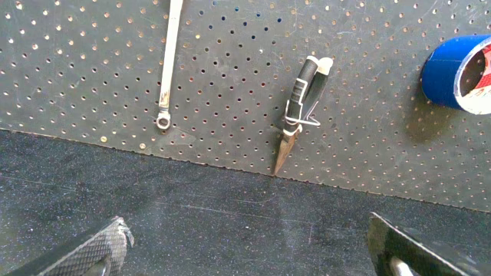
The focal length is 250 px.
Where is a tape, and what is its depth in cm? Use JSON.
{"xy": [459, 64], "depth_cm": 27.6}
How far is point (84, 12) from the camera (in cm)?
27.9
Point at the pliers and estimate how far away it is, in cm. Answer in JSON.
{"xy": [301, 108], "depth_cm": 30.7}
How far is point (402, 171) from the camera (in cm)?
38.7
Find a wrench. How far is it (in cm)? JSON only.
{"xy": [167, 61], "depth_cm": 30.0}
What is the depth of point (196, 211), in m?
0.288
